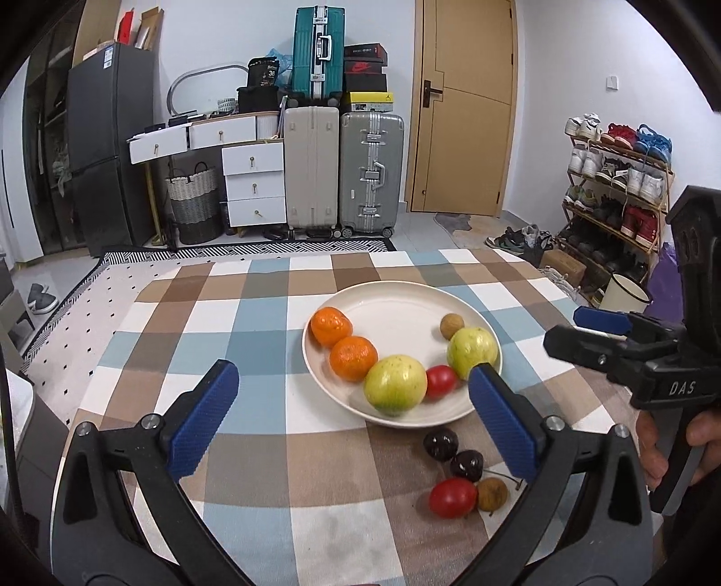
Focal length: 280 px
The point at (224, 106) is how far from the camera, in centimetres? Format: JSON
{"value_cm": 160.2}

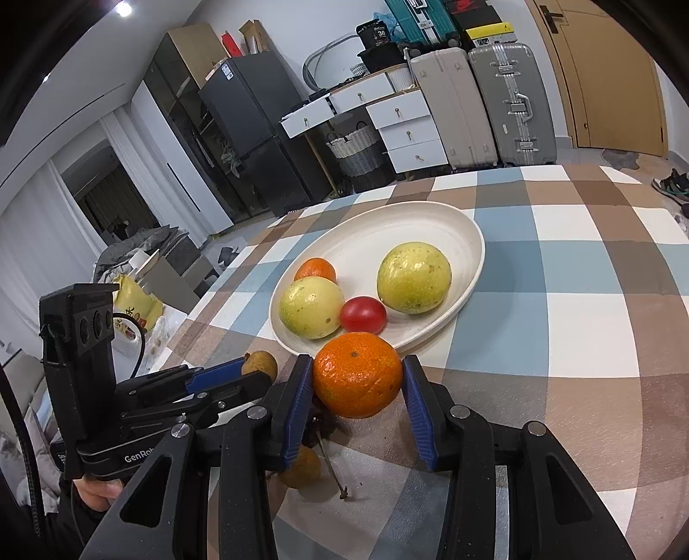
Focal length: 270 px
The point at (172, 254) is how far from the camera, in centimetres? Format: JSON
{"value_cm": 153.8}

